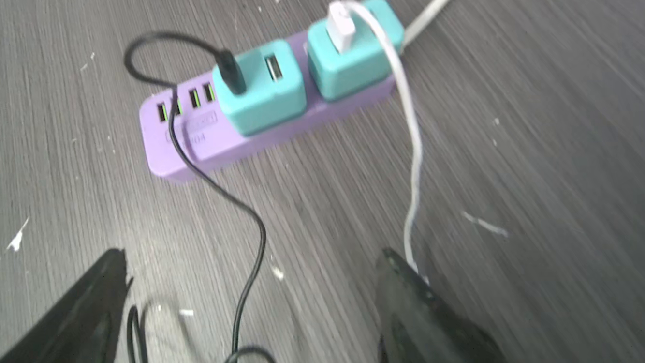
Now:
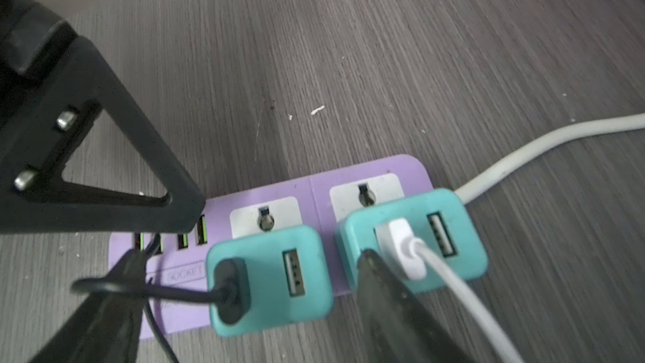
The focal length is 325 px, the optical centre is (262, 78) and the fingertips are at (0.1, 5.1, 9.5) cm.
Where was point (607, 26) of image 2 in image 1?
out of view
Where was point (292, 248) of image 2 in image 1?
[271, 53]
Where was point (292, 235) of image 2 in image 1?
[270, 46]
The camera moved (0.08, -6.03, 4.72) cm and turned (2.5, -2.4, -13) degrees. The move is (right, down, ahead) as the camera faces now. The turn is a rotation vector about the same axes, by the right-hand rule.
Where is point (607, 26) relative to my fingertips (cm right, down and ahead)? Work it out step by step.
Match in image 1: out of view, so can't triangulate
Depth ≈ 20.6 cm
Right of the camera ≈ 21.9 cm
Down from the camera ≈ -3.0 cm
Offset = (right, down, depth) − fingertips = (21.9, -3.0, 20.6) − (0.1, 5.1, 9.5) = (21.8, -8.1, 11.1) cm
Between the fingers? no
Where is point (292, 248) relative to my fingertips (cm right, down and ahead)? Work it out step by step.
Match in image 1: (271, 53)
Lens distortion: small, but non-square pixels can throw off triangulation
Depth ≈ 11.4 cm
Right of the camera ≈ 1.1 cm
Down from the camera ≈ 5.6 cm
Offset = (right, down, depth) − fingertips = (1.1, 5.6, 11.4) − (0.1, 5.1, 9.5) = (1.0, 0.5, 1.9) cm
Between the fingers? maybe
